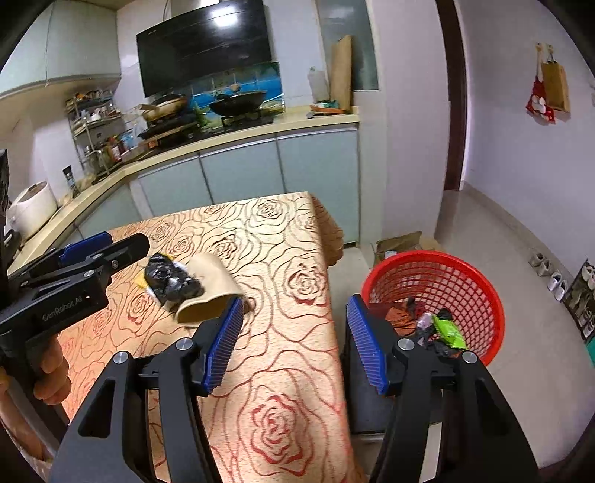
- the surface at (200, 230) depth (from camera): 17.5 in
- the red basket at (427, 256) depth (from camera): 12.1 in
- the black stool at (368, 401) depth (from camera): 11.8 in
